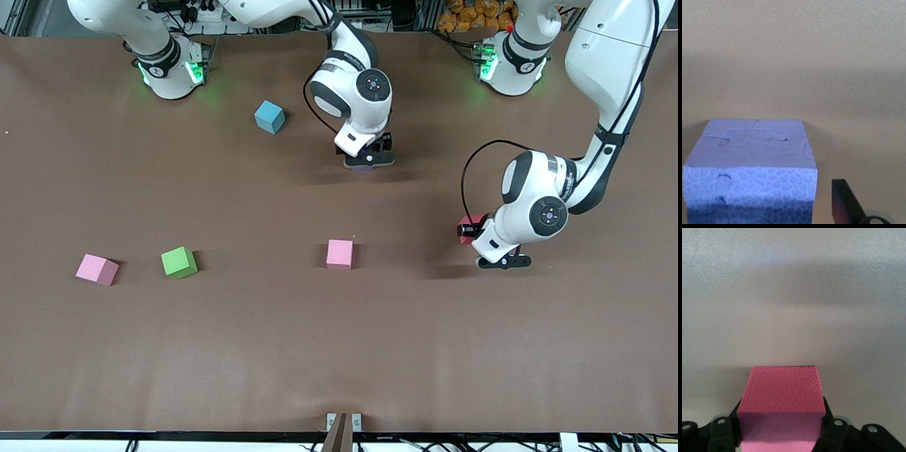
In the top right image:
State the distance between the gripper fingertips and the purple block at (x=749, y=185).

About 4.4 cm.

